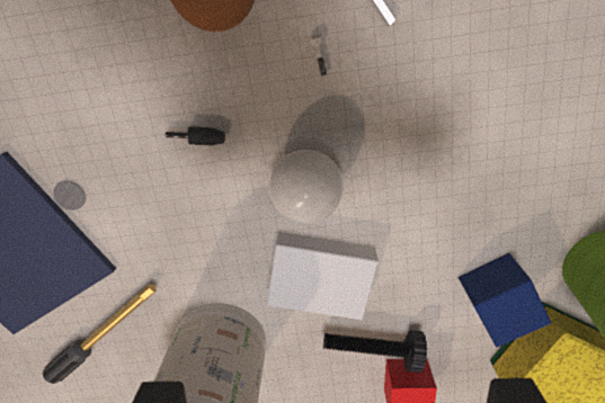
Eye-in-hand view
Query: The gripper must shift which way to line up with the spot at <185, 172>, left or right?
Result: Left.
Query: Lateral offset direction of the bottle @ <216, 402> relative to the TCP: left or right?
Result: Left.
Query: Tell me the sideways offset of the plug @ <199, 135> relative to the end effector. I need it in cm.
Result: Left 7.1 cm.
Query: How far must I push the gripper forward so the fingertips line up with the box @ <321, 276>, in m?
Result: 0.168 m.
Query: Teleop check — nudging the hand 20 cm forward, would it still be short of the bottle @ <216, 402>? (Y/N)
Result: N.
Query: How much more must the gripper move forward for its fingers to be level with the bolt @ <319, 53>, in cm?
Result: 18.2 cm.
